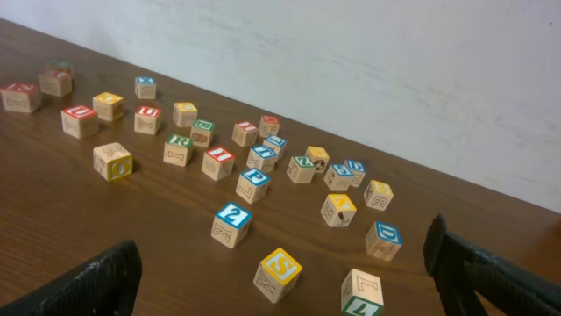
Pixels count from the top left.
> Judging from the image, how far is the spot at pixel x=300, y=47 from the spot at pixel x=468, y=271 in mm? Number only.
533
> Where along the depth axis is the spot at pixel x=188, y=195, counting from the camera in mm? Number only.
344
> farther from camera: the spot at pixel x=75, y=182 than the spot at pixel x=14, y=111?
nope
> Guess how far the spot at pixel x=519, y=190 is from the lens. In mm, please. Number only.
599
> Q: distance between the spot at pixel x=223, y=238 and the spot at pixel x=75, y=182 in mm? Number only.
175
> Is the spot at pixel x=223, y=238 less than 450 mm away from where the picture was taken?
yep
